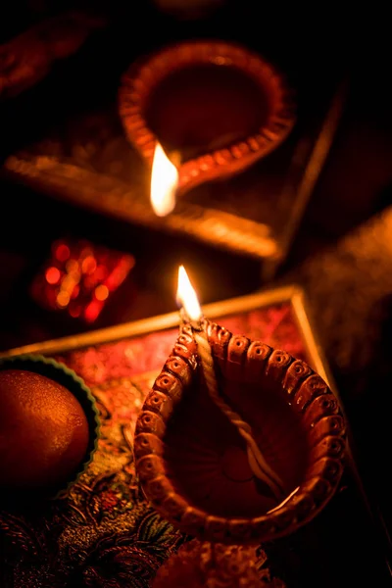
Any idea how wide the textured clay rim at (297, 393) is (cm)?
6.8 cm
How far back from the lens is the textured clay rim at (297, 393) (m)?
0.312 m
